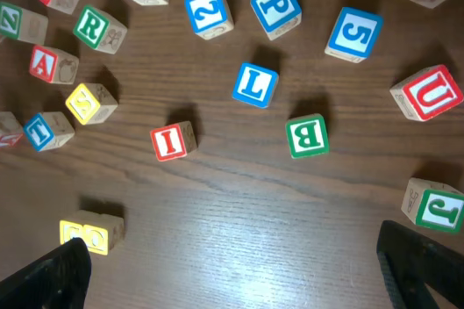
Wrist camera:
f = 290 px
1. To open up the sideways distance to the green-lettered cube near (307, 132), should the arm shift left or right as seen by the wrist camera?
Left.
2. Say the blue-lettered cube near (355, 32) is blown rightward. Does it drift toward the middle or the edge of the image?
The edge.
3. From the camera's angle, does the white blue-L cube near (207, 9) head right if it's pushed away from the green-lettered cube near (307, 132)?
No.
